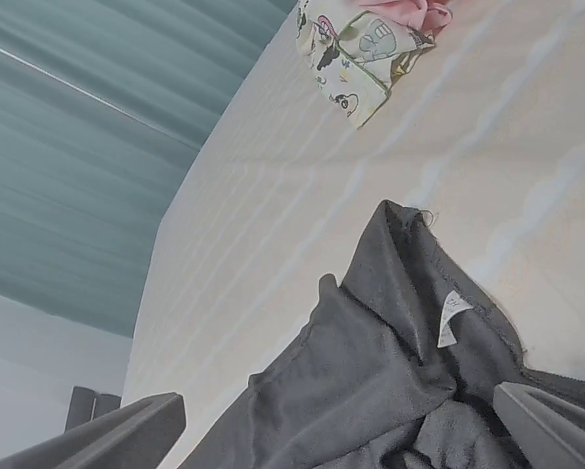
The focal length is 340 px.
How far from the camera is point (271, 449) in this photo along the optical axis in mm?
233

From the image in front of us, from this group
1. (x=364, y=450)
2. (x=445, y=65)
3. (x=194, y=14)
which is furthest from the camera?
(x=194, y=14)

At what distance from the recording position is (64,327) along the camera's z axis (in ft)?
7.15

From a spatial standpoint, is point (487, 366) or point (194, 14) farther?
point (194, 14)

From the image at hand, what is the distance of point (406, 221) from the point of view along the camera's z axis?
20.8 cm

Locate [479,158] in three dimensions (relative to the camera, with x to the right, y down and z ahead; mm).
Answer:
(118, -48, 191)

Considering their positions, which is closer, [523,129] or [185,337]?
[523,129]

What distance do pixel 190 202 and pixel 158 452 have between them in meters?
1.02

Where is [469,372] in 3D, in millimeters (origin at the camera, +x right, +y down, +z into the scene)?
(82, 66, 140)

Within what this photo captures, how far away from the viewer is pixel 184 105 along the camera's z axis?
1.58 m

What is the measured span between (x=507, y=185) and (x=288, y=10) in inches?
61.93

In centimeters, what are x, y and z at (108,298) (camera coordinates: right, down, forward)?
(-129.0, 44.2, 221.9)

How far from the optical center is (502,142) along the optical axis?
0.592ft

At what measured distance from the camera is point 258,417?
0.26m

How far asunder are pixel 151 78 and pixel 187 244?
108.1 cm

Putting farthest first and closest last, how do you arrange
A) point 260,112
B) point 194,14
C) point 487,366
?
1. point 194,14
2. point 260,112
3. point 487,366

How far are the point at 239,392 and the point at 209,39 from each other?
5.051 ft

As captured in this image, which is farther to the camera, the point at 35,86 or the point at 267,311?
the point at 35,86

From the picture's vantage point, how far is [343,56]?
33.3cm

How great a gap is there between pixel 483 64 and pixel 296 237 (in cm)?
23.9

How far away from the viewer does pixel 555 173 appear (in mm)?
144

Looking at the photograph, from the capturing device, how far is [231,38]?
4.670 feet

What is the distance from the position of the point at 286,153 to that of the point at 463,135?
1.006ft
